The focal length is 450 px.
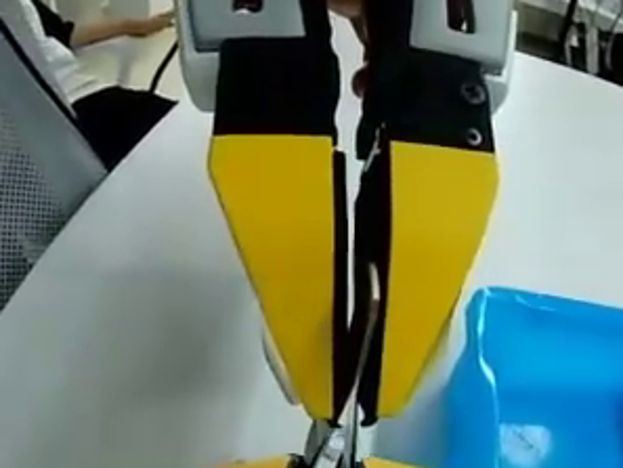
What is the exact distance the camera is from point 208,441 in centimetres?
15.6

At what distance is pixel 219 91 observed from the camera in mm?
76

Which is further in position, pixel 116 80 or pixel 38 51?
pixel 116 80

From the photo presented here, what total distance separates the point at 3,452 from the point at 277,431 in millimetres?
121

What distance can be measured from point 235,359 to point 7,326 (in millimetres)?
124

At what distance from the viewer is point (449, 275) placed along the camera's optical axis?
0.234ft

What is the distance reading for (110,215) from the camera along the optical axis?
25.4 centimetres

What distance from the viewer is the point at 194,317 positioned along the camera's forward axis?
0.661 feet

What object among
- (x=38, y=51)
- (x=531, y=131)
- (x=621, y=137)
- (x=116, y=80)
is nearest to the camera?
(x=38, y=51)

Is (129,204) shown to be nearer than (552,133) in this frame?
Yes

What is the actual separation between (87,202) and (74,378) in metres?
0.13

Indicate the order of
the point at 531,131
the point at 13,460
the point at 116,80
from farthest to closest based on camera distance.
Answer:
the point at 116,80 > the point at 531,131 > the point at 13,460

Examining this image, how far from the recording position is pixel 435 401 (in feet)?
0.57

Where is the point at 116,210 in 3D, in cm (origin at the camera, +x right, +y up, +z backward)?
(-12.1, 1.5, -25.7)

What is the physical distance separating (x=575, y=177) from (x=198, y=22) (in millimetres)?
349

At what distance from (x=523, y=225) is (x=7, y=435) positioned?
12.37 inches

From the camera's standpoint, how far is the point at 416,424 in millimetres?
166

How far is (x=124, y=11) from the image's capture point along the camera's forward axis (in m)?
2.90

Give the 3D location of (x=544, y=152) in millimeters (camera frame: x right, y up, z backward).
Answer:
(207, 76, -355)

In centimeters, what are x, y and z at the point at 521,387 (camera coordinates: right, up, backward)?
(9.3, -6.7, -17.3)

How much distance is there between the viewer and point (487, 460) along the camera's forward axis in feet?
0.35

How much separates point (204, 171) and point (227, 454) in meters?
0.19
